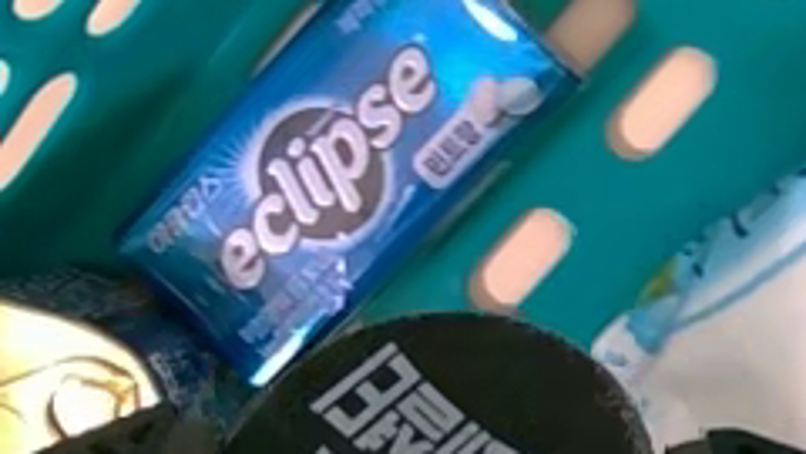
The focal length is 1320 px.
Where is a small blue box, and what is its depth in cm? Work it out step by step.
Location: (397, 95)
Edges: (260, 74), (424, 238)
Size in the image = √((424 − 260)² + (238 − 74)²) = 232 px
Actual size ≈ 3.7 cm
Distance = focal length × actual size ÷ size in the image = 1320 × 3.7 ÷ 232 = 21.1 cm
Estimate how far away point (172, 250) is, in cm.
21.7
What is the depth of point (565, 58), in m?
0.226
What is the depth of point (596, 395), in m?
0.118
